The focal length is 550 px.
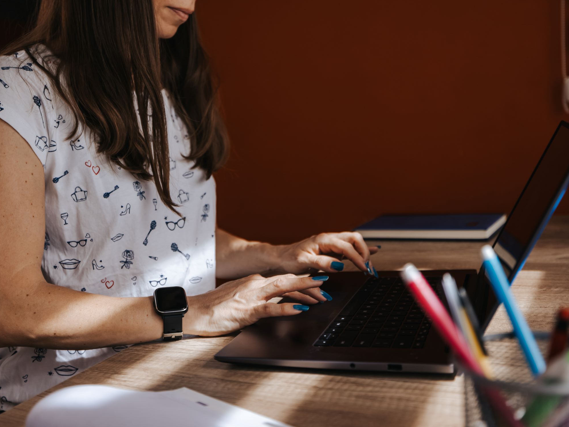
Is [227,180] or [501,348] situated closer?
[501,348]

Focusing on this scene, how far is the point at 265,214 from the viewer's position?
196 cm

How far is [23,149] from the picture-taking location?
33.7 inches

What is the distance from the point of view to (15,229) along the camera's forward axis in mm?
806

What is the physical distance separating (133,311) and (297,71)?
121cm

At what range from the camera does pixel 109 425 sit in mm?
472

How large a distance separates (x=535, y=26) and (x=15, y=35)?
137 cm

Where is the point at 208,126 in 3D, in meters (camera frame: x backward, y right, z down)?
(-1.31, -0.18, -0.21)

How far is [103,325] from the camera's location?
800mm

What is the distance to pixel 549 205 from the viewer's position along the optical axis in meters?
0.58

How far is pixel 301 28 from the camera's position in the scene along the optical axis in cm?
179

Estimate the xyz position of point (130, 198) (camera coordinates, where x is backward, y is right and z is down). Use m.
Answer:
(-1.05, -0.29, -0.03)

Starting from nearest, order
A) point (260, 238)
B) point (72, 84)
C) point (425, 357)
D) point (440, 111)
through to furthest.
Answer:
point (425, 357) → point (72, 84) → point (440, 111) → point (260, 238)

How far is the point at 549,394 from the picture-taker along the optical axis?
322 mm

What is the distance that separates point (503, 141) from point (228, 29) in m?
0.96

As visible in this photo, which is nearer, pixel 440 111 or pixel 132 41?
pixel 132 41

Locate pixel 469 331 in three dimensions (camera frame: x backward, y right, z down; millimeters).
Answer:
(-354, 117, 75)

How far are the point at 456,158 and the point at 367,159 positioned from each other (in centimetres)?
27

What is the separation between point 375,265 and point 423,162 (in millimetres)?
659

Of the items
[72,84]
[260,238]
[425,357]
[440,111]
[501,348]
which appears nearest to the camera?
[501,348]

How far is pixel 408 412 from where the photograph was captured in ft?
1.71

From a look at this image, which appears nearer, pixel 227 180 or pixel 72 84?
pixel 72 84

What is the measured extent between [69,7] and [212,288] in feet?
2.13
